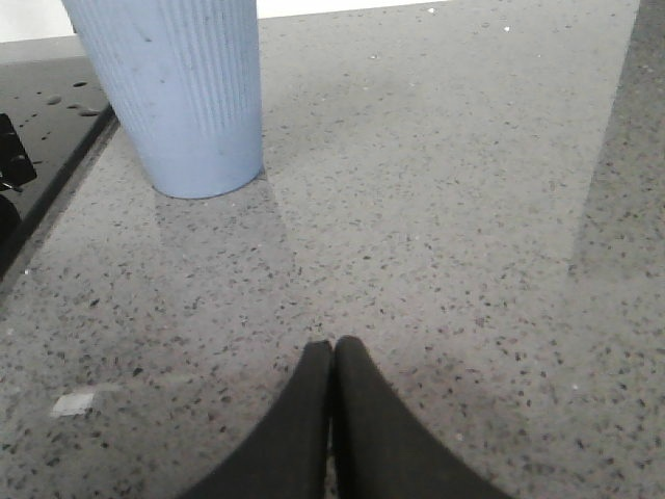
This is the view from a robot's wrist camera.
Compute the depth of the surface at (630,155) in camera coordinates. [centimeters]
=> 24.5 centimeters
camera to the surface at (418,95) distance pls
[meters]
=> 0.322 meters
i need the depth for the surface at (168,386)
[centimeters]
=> 15.5 centimeters
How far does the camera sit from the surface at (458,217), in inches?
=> 8.4 inches
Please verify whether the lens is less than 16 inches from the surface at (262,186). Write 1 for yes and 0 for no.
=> 1
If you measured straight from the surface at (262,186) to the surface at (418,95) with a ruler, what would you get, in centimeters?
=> 13.4 centimeters
